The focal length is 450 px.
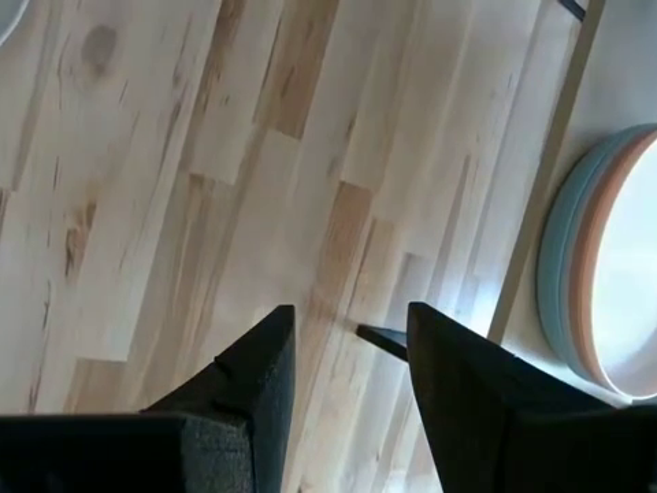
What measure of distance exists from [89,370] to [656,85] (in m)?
0.457

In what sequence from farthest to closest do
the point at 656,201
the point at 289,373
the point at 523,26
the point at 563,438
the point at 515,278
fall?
the point at 523,26 → the point at 656,201 → the point at 515,278 → the point at 289,373 → the point at 563,438

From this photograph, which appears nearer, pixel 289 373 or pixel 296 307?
pixel 289 373

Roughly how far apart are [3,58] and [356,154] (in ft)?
0.836

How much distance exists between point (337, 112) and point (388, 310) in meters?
0.189

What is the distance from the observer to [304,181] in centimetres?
36.4

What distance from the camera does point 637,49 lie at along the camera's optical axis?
12.34 inches

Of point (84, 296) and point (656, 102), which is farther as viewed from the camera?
point (656, 102)

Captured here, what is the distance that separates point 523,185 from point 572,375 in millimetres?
250

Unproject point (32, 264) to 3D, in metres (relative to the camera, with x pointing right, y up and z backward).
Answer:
(-0.189, -0.012, -0.274)

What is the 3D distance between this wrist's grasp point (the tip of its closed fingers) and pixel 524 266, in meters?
0.217

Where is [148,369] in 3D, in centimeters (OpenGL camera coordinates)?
(-13.3, -9.1, -32.2)

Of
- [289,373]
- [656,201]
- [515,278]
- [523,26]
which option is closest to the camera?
[289,373]

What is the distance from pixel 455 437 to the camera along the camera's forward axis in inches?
3.10

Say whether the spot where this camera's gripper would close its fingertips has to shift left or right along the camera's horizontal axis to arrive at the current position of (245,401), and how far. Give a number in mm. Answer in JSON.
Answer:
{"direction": "left", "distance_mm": 18}

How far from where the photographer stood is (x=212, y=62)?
0.312 meters

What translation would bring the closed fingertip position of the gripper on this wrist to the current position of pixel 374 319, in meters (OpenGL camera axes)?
(0.037, -0.051, -0.314)

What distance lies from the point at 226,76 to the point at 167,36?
0.151ft

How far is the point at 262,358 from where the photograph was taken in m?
0.075

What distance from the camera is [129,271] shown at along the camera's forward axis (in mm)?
305

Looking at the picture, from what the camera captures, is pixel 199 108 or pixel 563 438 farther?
pixel 199 108

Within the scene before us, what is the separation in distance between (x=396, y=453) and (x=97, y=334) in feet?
1.066

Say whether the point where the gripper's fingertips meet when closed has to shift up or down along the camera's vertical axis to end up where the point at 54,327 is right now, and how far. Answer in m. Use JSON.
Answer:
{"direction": "down", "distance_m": 0.035}

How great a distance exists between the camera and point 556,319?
0.295m

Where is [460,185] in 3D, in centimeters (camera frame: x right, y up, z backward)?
(13.3, 6.1, -45.3)

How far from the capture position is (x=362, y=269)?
407 mm

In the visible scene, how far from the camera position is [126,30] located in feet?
0.923
